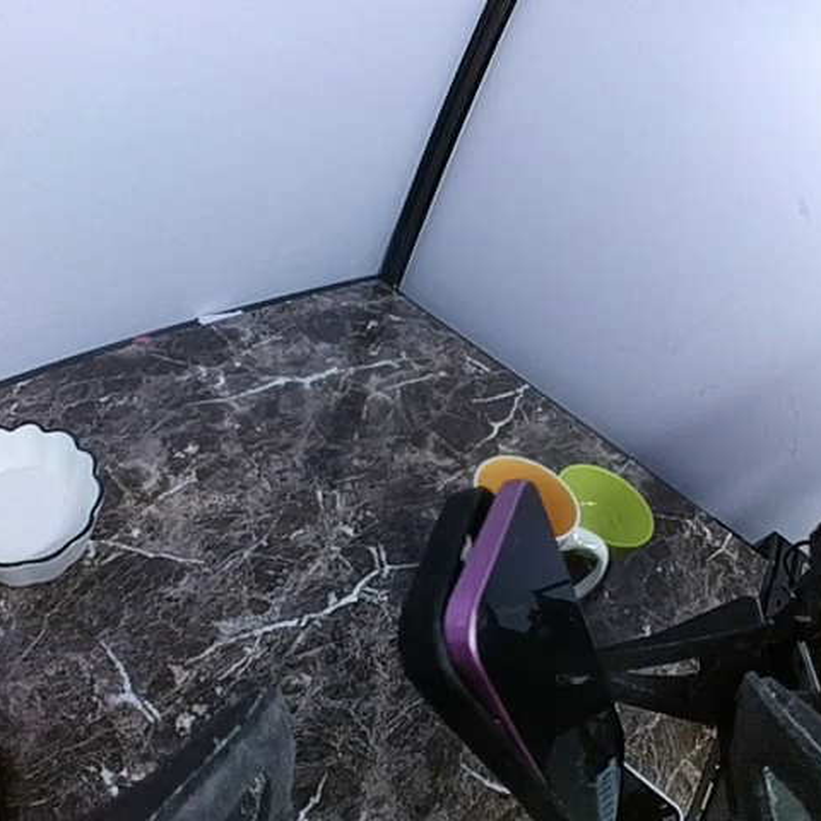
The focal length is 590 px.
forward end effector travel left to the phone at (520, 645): 47 millimeters.
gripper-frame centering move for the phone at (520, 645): Right: 3 millimeters and down: 29 millimeters.
